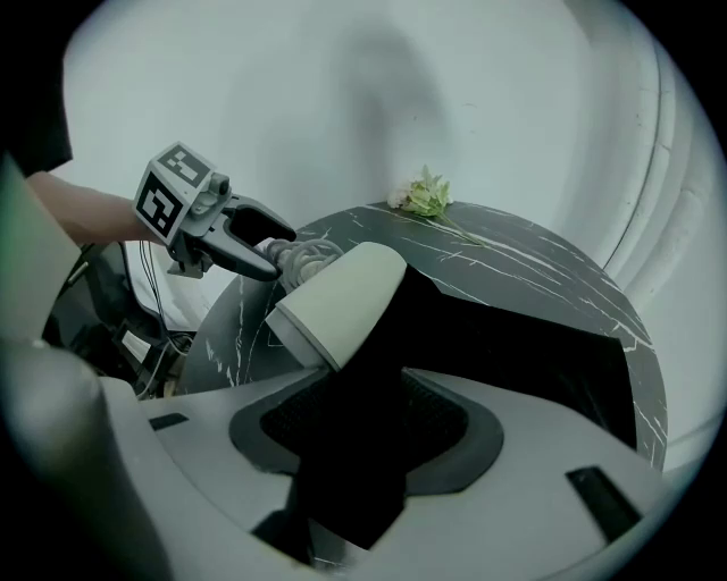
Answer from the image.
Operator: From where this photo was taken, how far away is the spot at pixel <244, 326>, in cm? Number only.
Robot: 18.4
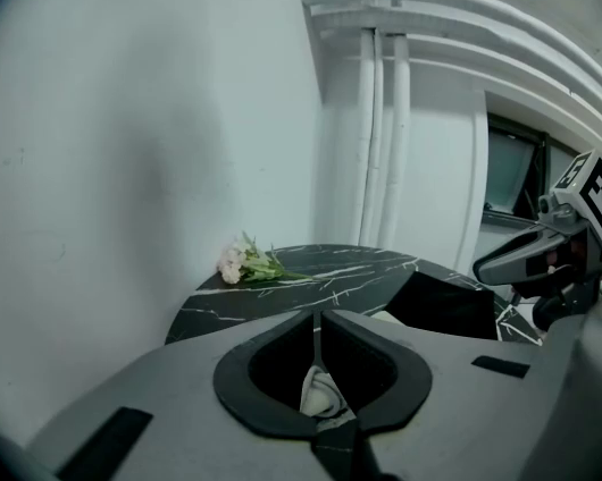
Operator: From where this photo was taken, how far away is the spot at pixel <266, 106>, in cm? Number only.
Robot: 46.2
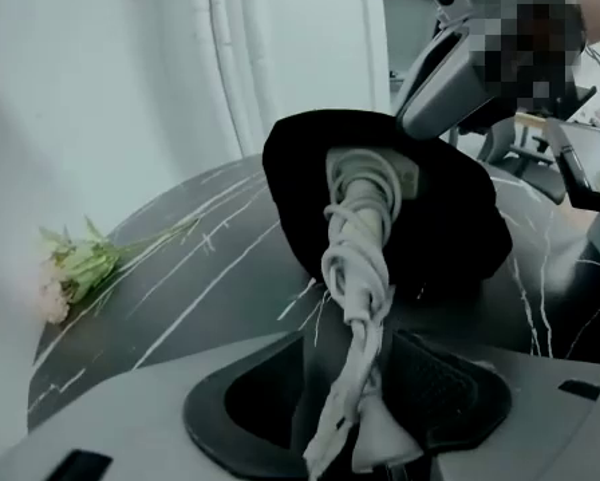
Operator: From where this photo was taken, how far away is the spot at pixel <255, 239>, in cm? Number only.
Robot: 22.6
